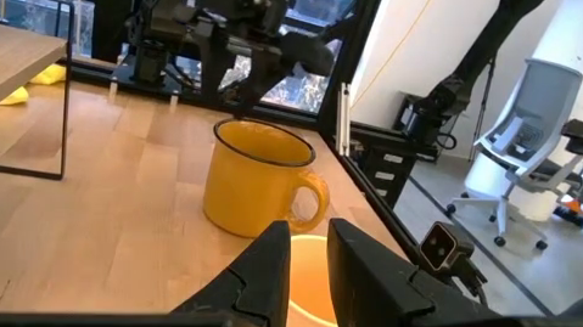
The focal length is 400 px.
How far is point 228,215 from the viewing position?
1.358 ft

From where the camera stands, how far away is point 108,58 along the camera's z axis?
3.279 ft

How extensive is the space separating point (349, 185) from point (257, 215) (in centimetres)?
26.3

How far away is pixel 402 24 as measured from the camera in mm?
2976

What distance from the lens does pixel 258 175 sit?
389 mm

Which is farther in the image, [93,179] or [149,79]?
[149,79]

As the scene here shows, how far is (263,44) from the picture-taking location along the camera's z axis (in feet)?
1.31

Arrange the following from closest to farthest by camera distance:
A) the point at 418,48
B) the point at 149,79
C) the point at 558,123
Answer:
the point at 149,79, the point at 558,123, the point at 418,48

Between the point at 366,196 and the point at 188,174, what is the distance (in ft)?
0.91

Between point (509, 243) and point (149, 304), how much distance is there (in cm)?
254.6

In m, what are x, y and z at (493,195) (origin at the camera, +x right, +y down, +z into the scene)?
(1.363, 0.216, 2.720)

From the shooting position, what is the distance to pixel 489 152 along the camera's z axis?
2.50 metres

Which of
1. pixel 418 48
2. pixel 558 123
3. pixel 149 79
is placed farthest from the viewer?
pixel 418 48

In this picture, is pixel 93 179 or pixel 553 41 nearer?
pixel 93 179

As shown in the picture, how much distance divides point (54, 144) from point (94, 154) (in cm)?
5.2

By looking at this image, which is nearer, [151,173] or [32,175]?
[32,175]

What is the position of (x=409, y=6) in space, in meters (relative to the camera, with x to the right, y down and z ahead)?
(0.852, -1.140, 2.919)

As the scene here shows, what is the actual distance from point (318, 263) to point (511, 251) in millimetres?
2420

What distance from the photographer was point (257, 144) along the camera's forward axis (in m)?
0.46

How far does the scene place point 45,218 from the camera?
0.35 meters

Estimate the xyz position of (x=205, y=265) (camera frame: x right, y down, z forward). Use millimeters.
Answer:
(-82, 96, 364)

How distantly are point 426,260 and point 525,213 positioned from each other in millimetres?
2703

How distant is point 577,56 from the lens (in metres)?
2.29
